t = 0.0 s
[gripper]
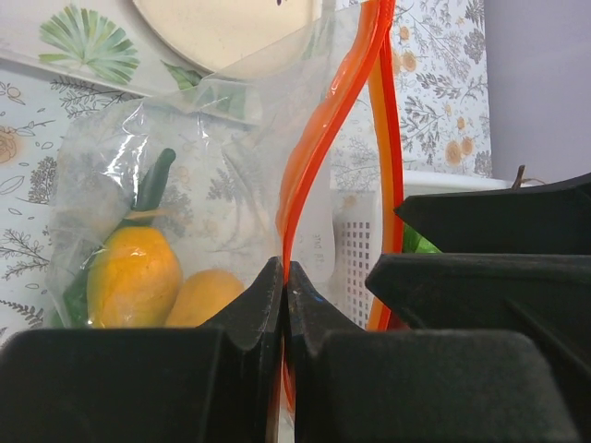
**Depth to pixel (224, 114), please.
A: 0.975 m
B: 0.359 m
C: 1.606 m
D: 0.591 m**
B: 0.359 m

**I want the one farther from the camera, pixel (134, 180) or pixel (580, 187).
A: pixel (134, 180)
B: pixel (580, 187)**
A: pixel (134, 180)

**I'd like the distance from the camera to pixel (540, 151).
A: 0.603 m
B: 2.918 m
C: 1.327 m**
A: 0.603 m

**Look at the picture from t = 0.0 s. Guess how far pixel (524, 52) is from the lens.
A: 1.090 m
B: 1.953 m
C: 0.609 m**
C: 0.609 m

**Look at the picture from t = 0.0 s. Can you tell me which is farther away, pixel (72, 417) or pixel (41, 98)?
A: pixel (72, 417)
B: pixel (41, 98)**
B: pixel (41, 98)

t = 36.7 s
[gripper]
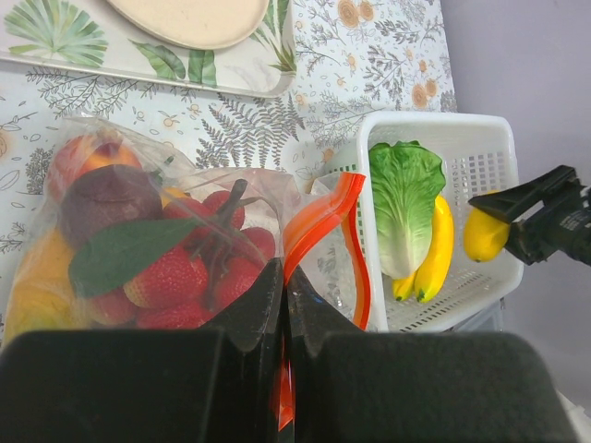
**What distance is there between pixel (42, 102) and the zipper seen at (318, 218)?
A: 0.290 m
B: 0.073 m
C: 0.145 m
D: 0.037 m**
A: 0.290 m

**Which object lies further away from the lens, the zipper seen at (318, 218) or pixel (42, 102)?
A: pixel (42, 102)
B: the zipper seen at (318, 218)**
A: pixel (42, 102)

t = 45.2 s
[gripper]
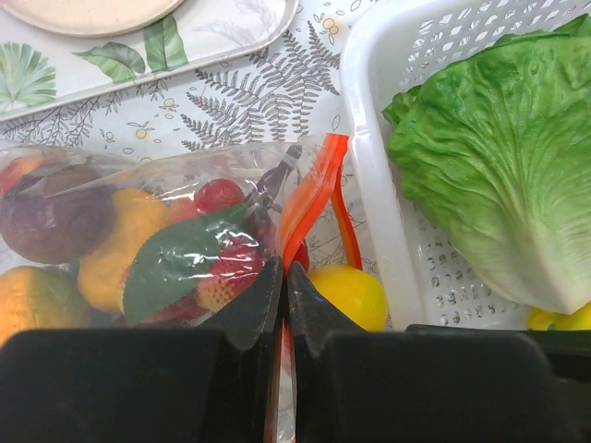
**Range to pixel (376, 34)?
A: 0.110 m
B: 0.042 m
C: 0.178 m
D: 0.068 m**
C: 0.178 m

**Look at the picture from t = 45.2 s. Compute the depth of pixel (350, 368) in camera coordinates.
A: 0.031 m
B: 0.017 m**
A: 0.031 m

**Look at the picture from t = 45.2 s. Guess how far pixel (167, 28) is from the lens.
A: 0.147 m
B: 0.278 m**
B: 0.278 m

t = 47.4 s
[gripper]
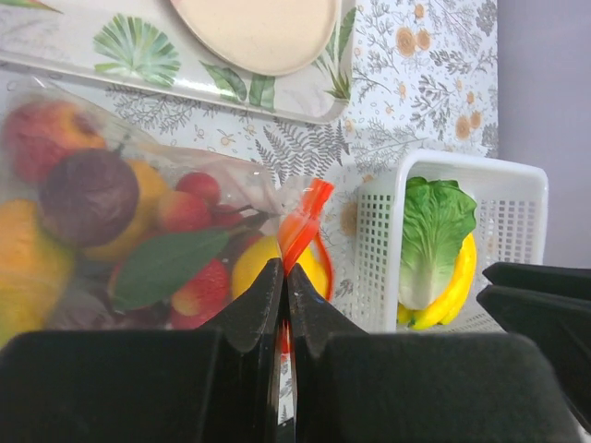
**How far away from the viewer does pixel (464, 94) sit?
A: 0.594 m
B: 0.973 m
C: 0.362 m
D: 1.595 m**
A: 0.594 m

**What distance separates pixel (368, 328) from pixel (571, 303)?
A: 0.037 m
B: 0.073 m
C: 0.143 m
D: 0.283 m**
D: 0.283 m

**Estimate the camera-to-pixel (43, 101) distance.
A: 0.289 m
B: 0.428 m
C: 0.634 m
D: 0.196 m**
A: 0.289 m

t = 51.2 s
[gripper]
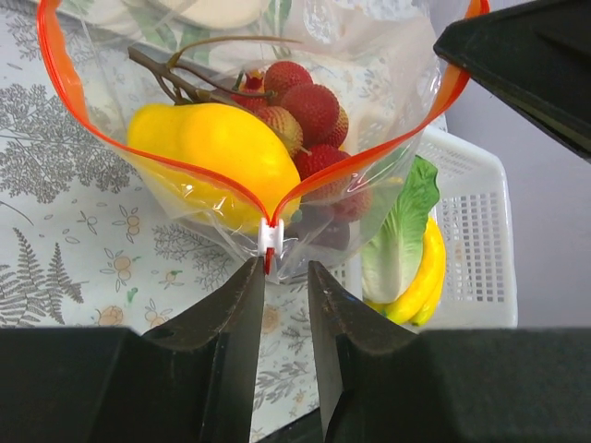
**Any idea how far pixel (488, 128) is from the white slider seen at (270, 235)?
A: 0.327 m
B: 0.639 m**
B: 0.639 m

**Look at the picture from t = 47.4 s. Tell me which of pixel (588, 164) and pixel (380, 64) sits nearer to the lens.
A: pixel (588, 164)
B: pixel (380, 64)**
B: pixel (380, 64)

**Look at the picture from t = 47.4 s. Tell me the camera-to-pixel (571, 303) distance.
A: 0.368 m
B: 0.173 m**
B: 0.173 m

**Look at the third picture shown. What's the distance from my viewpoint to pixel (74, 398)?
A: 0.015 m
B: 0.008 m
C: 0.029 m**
C: 0.029 m

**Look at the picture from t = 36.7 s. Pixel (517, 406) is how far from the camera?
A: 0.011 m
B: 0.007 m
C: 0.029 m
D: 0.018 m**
C: 0.029 m

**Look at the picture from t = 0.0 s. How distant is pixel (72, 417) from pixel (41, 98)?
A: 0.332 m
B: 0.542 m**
A: 0.332 m

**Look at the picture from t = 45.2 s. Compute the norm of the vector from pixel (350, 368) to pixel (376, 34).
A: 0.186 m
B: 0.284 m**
A: 0.186 m

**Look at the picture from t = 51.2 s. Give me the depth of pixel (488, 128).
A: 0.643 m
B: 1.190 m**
A: 0.643 m

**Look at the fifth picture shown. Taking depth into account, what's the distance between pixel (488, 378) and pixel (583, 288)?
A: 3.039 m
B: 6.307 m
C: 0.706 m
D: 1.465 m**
C: 0.706 m

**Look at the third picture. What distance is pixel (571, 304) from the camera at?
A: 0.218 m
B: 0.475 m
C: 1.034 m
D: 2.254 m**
A: 0.218 m

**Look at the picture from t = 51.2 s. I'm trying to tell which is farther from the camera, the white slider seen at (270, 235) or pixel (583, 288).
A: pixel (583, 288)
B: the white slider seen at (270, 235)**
A: pixel (583, 288)

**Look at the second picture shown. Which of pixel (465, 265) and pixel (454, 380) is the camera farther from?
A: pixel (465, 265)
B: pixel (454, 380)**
A: pixel (465, 265)

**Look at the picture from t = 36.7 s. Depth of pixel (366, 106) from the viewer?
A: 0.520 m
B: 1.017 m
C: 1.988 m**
A: 0.520 m

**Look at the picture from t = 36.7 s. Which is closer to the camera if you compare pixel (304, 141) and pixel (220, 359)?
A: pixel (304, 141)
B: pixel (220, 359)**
B: pixel (220, 359)

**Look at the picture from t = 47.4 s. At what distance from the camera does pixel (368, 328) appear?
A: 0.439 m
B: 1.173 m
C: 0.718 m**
A: 0.439 m

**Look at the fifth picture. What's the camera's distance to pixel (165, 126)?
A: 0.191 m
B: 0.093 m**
A: 0.191 m

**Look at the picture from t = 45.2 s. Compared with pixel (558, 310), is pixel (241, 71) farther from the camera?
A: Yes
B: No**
A: Yes

